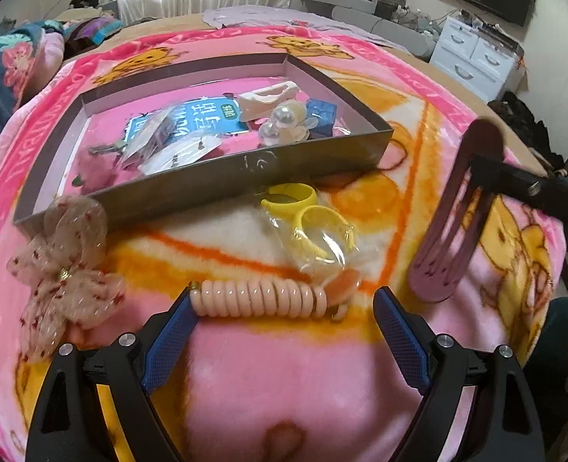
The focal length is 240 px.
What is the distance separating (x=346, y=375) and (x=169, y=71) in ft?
1.180

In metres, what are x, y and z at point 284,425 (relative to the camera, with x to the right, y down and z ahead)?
(0.000, 0.088, 0.083)

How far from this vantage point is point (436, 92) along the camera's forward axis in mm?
386

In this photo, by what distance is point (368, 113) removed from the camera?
0.195 m

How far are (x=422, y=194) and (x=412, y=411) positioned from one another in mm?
173

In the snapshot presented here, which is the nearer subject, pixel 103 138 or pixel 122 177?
pixel 122 177

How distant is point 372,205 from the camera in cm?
17.3

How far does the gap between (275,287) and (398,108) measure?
1.063ft

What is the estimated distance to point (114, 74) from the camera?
31.2 centimetres

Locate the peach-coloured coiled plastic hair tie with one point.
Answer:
(262, 299)

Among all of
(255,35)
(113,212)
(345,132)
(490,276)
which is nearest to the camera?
(113,212)

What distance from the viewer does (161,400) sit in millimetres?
82

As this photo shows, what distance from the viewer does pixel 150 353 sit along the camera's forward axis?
66mm

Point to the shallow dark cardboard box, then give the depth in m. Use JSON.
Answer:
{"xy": [215, 178], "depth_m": 0.138}

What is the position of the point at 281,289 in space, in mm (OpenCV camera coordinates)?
(-1, 26, 108)

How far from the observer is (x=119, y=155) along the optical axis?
16.0 centimetres

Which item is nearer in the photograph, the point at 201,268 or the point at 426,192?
the point at 201,268

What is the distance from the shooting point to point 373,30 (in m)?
1.351

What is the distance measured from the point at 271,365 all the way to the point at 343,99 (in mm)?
242
